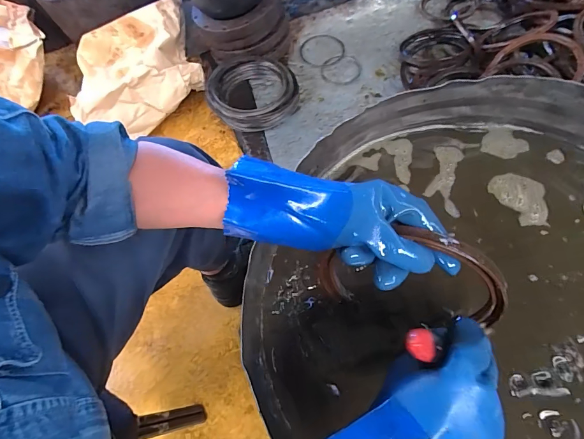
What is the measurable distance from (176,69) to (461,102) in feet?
2.332

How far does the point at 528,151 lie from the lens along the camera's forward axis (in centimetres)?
51.8

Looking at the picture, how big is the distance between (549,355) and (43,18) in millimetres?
1595

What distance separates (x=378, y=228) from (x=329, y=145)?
8.07 inches

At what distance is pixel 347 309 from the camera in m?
0.456

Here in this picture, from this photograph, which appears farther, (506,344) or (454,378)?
(506,344)

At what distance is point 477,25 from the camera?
102.1cm

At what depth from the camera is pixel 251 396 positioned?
695 mm

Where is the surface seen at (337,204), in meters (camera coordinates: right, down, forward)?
(0.041, -0.013, 0.320)

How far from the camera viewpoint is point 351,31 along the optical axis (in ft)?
3.479

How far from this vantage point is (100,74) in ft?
2.889

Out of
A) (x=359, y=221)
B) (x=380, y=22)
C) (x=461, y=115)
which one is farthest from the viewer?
(x=380, y=22)

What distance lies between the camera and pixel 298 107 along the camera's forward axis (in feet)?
3.086

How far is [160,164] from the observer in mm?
337

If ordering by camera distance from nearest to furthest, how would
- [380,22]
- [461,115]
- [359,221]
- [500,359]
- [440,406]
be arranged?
1. [440,406]
2. [359,221]
3. [500,359]
4. [461,115]
5. [380,22]

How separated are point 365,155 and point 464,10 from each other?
2.724ft

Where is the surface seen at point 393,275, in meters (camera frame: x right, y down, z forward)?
(0.092, 0.050, 0.321)

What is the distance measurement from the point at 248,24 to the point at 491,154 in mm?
676

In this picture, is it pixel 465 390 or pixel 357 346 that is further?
pixel 357 346

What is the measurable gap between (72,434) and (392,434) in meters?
0.218

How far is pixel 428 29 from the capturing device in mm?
1024

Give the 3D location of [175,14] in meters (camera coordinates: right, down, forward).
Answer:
(-0.327, -0.572, 0.995)

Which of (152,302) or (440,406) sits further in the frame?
(152,302)
